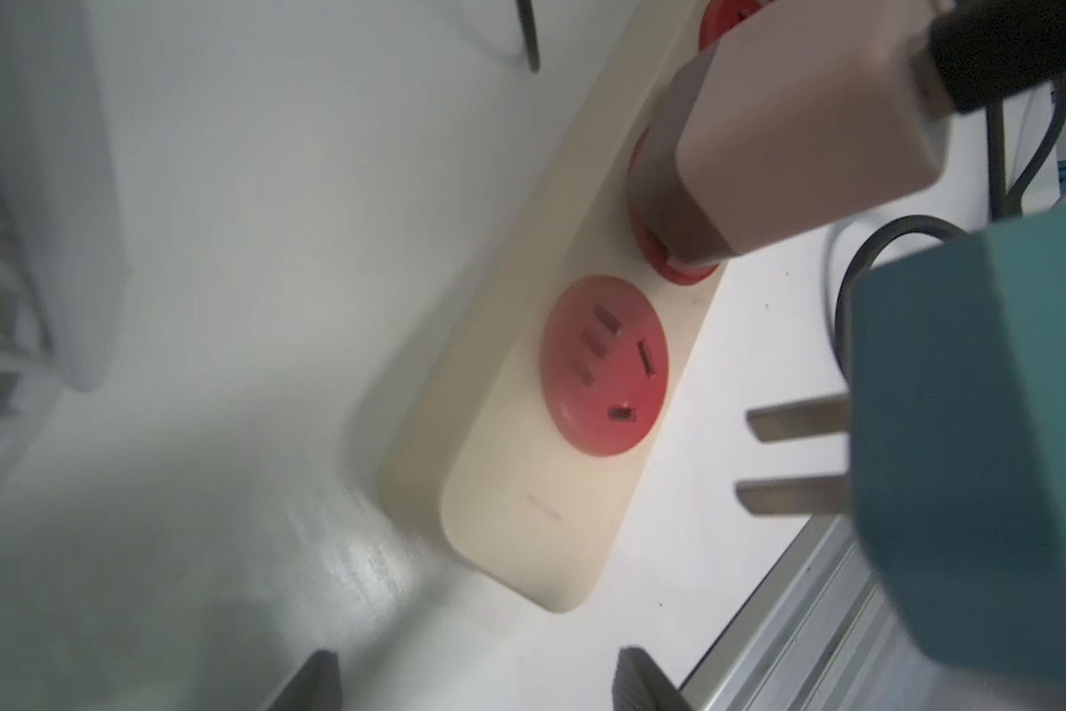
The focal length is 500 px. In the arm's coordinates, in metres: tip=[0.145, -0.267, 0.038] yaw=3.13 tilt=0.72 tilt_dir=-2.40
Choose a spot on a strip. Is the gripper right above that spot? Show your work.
Strip: at (519, 513)
Where the gripper would land: (412, 612)
Offset right in the picture ≈ 0.011 m
Offset up in the picture ≈ 0.026 m
Picture right, in the arm's axes = (cos(yaw), sin(yaw)) = (cos(3.13), sin(3.13)) = (-1.000, 0.012)
Picture up, in the arm's axes = (-sin(yaw), cos(yaw)) = (-0.012, -1.000)
Move = offset right × picture right + offset up × picture up = 0.011 × (-1.000, 0.012) + 0.026 × (-0.012, -1.000) = (-0.011, -0.026) m
New position = tip + move = (0.145, -0.267) + (-0.011, -0.026) = (0.134, -0.293) m
Distance to move = √((-0.011)² + (-0.026)²) = 0.028 m
Lined up (within 0.02 m)? 0.028 ≥ 0.02, so no
